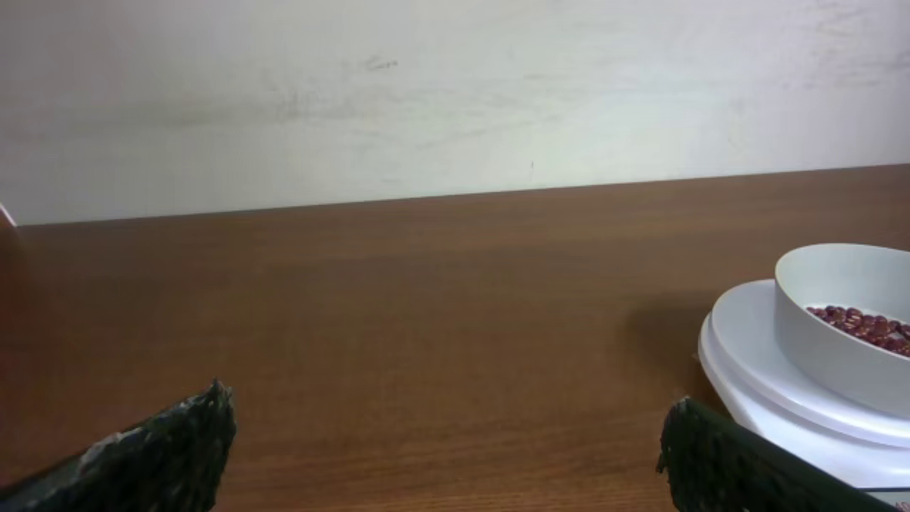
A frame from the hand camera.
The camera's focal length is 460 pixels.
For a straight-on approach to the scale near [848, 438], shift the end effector 21 cm to the right and 12 cm down.
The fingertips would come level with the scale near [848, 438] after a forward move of 11 cm.
